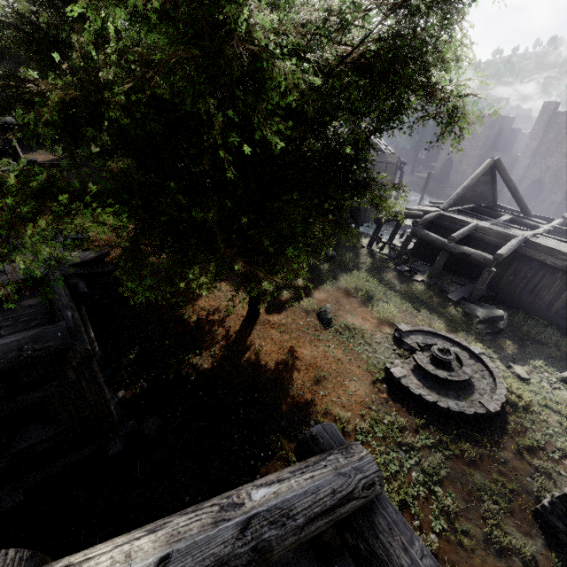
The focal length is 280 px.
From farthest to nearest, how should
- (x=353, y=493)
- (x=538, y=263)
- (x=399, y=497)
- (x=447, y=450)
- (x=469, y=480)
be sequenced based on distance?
(x=538, y=263), (x=447, y=450), (x=469, y=480), (x=399, y=497), (x=353, y=493)

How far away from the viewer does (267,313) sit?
12.0 metres

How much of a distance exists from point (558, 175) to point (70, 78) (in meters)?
47.6

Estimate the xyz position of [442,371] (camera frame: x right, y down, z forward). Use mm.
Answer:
(5342, 2961, 9523)

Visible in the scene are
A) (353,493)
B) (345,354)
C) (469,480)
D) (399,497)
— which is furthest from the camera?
(345,354)

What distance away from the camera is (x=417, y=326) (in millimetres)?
11953

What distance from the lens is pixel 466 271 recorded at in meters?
16.6

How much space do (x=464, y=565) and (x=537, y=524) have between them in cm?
237

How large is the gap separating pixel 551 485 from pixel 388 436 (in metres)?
4.15

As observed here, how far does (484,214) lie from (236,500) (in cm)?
2356

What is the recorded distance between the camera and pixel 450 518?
6469 millimetres

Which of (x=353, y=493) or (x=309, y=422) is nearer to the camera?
(x=353, y=493)

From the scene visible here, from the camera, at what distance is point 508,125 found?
4047 cm

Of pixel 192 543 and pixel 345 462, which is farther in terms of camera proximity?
pixel 345 462

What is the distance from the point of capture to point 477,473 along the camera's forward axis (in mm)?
7469

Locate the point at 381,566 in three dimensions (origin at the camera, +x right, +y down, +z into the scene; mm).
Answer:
(693, 2003, 2006)

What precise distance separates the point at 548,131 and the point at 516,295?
1304 inches

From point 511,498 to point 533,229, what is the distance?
16.8 meters

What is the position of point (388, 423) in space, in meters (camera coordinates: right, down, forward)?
(3.07, 4.08, 8.30)

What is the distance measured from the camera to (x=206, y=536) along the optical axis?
149 cm

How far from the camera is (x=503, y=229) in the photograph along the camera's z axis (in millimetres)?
15305

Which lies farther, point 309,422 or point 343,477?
point 309,422

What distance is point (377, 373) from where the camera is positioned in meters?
9.84
